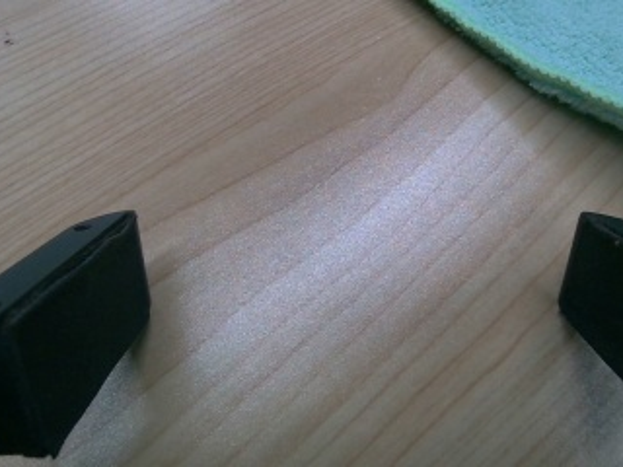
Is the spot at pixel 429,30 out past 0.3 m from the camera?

no

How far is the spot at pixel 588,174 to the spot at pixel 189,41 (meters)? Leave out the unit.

0.120

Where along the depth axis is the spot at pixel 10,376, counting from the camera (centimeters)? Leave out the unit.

5.7

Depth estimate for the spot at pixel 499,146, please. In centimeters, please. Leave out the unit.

11.2

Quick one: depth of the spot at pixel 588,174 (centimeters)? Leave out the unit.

10.9

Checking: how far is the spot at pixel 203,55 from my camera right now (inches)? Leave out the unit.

5.0

